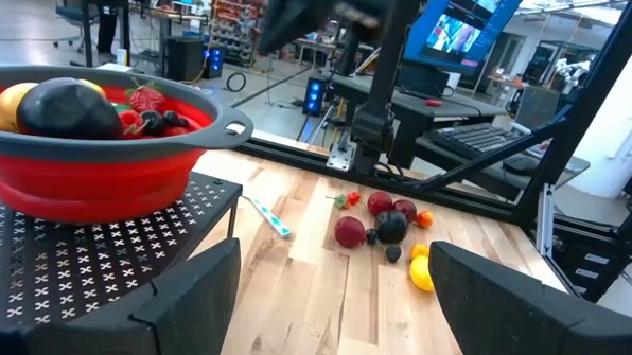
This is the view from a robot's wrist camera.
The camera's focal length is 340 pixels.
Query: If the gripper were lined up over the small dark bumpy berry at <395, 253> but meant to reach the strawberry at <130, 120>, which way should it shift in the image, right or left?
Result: Left
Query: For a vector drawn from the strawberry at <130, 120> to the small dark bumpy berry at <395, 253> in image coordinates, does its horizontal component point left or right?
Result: Right
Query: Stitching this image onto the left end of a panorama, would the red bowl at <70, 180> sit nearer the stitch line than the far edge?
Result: No
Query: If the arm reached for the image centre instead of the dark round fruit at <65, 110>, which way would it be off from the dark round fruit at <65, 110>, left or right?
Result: Right
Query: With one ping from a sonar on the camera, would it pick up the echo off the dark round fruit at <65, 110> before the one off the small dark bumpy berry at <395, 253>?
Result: Yes
